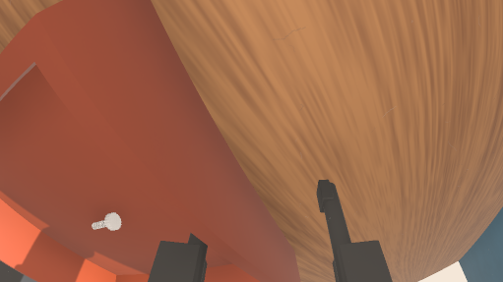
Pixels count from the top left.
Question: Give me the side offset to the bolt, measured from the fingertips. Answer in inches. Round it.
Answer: 5 inches to the left

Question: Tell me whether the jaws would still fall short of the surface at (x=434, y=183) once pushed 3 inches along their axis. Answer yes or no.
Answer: no

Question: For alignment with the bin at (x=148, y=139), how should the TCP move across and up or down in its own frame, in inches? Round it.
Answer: 1 inch to the left, 3 inches up

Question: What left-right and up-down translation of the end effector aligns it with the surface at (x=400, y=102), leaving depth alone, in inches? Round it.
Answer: 3 inches to the right, 2 inches up

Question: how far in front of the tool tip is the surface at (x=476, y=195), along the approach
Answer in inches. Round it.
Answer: 3 inches

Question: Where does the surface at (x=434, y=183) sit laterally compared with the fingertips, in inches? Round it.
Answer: 7 inches to the right

